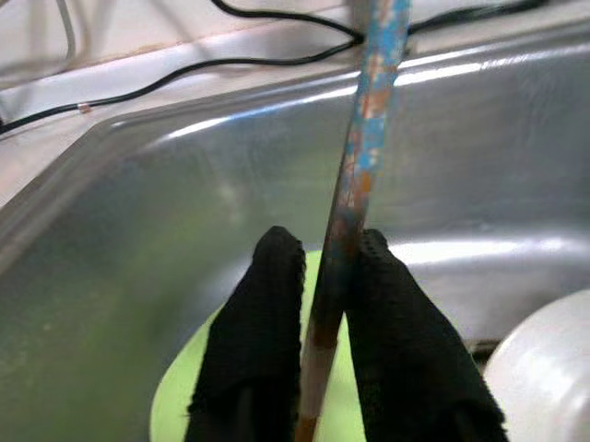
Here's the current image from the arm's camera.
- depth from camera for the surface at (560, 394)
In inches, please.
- Somewhere near 9.1 inches.
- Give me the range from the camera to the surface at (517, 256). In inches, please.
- I'd estimate 12.5 inches.
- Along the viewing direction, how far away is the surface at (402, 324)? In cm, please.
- 6.4 centimetres.
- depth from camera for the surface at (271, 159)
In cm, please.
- Maybe 29.6 centimetres.
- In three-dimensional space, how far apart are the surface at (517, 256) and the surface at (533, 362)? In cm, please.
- Roughly 10.7 centimetres in a straight line.
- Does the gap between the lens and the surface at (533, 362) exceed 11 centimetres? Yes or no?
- yes
